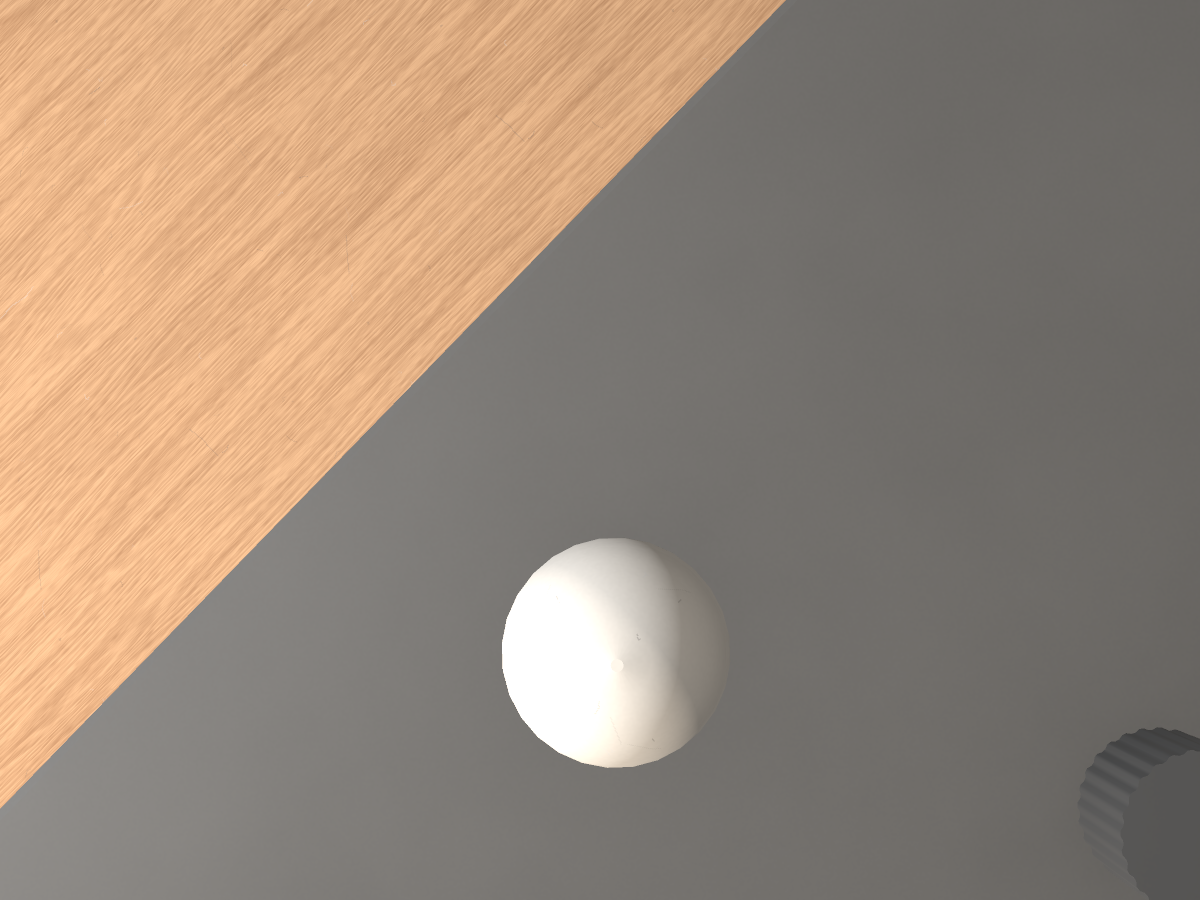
- How far is pixel (1137, 851) from me, looking through this camera, in cm? Answer in JSON.
- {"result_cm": 25.9}
- Which one is closer to the lens, pixel (997, 704) or the ball at (616, 652), in this image? Answer in JSON.
- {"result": "ball at (616, 652)"}
- how far pixel (238, 96) from the ball at (616, 652)
(Unit: cm) Answer in JSON.
- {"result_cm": 93.7}
- Given pixel (4, 510) and pixel (722, 644), return the one farther from the camera. Answer in JSON.
- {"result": "pixel (4, 510)"}
- How far from the camera would you say pixel (97, 27) is, in cm? Answer in JSON.
- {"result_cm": 108.1}
